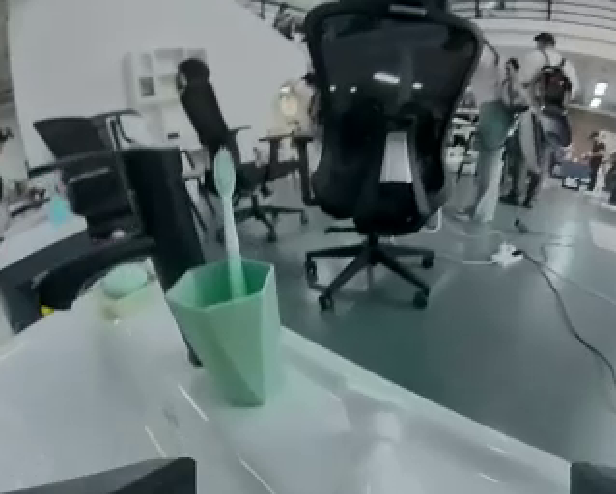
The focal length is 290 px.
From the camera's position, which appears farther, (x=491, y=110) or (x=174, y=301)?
(x=491, y=110)

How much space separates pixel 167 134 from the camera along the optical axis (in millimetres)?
3872

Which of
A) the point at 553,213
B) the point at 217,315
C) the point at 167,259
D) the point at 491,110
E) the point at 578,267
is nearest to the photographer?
the point at 217,315

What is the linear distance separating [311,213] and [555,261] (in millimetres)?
1946

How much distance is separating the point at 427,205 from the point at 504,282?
2.406ft

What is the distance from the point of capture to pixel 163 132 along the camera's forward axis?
3.83 m

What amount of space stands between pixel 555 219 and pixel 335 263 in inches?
96.34

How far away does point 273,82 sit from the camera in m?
4.93

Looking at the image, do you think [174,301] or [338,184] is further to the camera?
[338,184]

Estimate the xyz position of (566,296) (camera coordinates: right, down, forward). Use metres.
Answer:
(1.308, 0.181, 1.135)

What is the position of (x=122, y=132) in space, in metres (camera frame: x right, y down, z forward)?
(-1.570, -1.019, 2.426)

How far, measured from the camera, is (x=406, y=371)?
2.755ft

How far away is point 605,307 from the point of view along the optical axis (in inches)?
39.91

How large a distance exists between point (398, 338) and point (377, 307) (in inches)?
8.46

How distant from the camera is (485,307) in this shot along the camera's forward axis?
1.11m

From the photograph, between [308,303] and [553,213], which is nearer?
[308,303]

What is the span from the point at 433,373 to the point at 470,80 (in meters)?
0.98

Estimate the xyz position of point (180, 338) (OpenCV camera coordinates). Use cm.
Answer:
(-14.8, 9.7, 32.1)

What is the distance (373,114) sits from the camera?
36.26 inches

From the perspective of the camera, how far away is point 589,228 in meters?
2.16

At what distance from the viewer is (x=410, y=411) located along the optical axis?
17.9cm

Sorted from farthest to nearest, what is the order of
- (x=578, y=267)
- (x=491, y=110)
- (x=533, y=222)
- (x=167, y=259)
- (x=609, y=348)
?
(x=533, y=222)
(x=491, y=110)
(x=578, y=267)
(x=609, y=348)
(x=167, y=259)

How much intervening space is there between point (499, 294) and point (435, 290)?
1.059 feet
